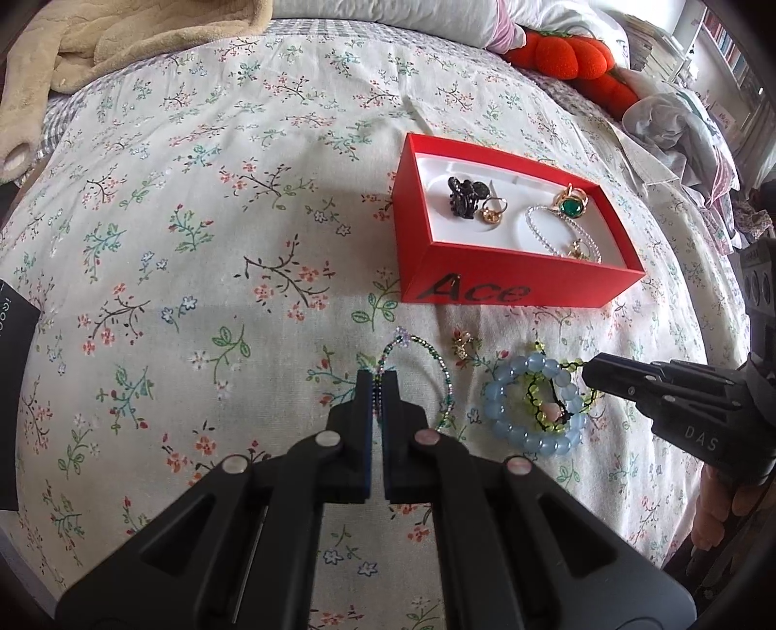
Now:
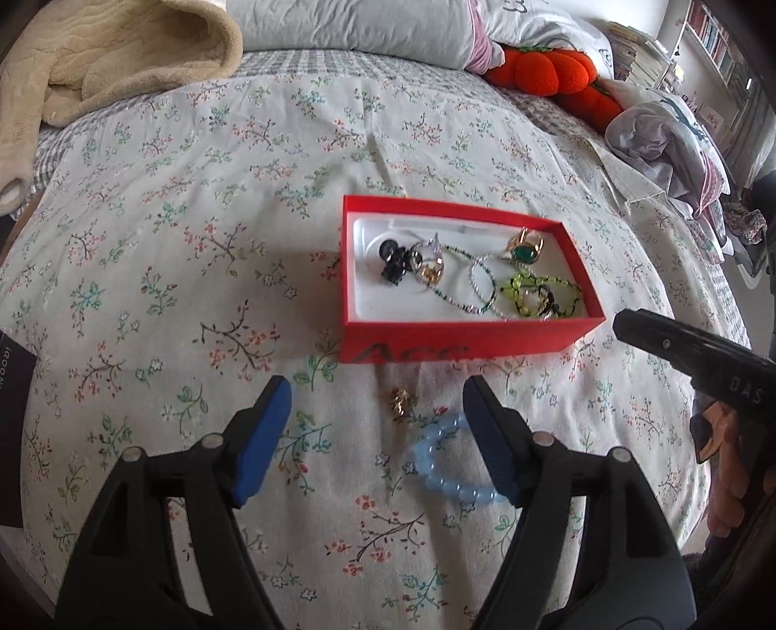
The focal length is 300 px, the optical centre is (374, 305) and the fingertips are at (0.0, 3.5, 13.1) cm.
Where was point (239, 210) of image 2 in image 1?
[281, 152]
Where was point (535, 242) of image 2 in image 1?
[581, 198]
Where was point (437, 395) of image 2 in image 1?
[499, 338]
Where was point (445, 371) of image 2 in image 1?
[505, 315]
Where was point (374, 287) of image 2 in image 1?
[442, 219]
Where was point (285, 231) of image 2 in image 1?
[335, 171]
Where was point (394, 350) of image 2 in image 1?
[463, 285]
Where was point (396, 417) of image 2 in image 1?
[459, 362]
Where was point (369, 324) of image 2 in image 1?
[452, 246]
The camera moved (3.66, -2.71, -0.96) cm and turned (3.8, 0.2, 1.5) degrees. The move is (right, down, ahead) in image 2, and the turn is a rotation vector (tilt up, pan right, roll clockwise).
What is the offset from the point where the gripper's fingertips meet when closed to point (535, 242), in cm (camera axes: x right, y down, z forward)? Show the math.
Same point in image 1: (581, 198)
Lens distortion: too large to triangulate
Depth by eye ≈ 20.6 cm
Right of the camera ≈ 12.5 cm
Down from the camera ≈ -4.9 cm
From the fingertips = (right, down, depth) - fingertips = (12.5, -4.9, 20.6) - (0.0, 3.5, 13.1) = (12.5, -8.4, 7.5) cm
Between the fingers? no
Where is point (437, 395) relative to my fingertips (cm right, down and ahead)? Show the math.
Same point in image 1: (499, 338)
Lens distortion: too large to triangulate
Depth by eye ≈ 17.9 cm
Right of the camera ≈ 3.9 cm
Down from the camera ≈ 5.6 cm
From the fingertips = (right, down, depth) - fingertips = (3.9, 5.6, 17.9) - (0.0, 3.5, 13.1) = (3.9, 2.1, 4.8) cm
Between the fingers? no
